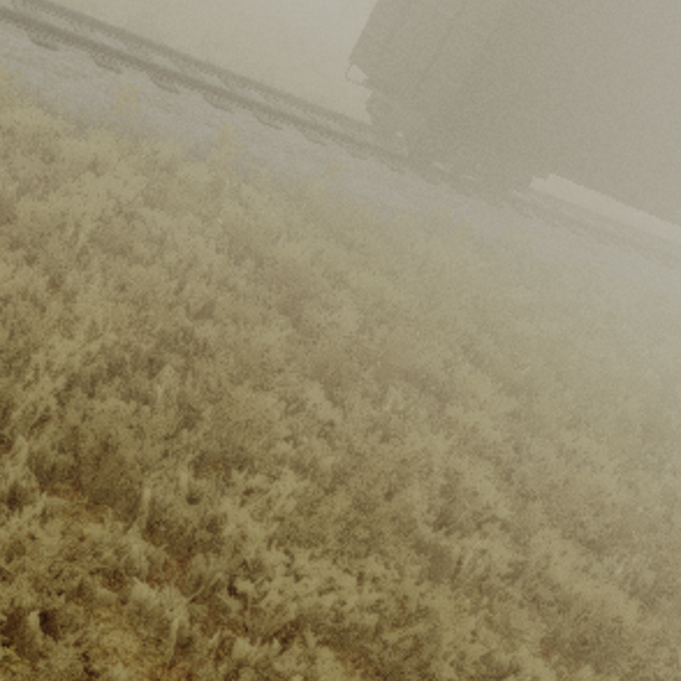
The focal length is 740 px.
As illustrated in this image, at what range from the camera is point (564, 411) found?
372 inches

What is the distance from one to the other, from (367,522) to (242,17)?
883 inches

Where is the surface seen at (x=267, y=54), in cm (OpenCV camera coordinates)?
(-214, -787, 2096)

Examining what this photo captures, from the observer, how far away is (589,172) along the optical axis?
652 inches

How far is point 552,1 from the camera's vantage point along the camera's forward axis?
13.4 metres

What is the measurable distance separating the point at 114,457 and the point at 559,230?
601 inches

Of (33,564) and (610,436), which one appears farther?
(610,436)

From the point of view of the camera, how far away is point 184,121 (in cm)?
1129

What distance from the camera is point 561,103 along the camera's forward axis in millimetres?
14957

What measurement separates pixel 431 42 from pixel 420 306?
253 inches

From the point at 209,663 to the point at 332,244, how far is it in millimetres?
6229

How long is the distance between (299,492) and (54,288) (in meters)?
3.23

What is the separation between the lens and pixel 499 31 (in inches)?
522

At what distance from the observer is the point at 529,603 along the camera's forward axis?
237 inches

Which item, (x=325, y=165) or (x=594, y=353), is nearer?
(x=594, y=353)

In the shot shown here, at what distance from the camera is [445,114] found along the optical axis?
45.2 feet

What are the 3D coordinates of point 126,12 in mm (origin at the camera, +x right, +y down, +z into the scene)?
(-4667, -7018, 15909)

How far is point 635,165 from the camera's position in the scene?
17114 millimetres

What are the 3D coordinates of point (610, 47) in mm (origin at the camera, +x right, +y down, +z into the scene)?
(4739, -5246, 14629)

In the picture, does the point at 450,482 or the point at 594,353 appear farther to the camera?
the point at 594,353

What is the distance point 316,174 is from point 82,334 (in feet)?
26.1

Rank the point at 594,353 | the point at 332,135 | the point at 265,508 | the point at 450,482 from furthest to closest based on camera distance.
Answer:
the point at 332,135, the point at 594,353, the point at 450,482, the point at 265,508

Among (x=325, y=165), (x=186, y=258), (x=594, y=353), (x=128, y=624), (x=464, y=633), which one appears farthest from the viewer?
(x=325, y=165)
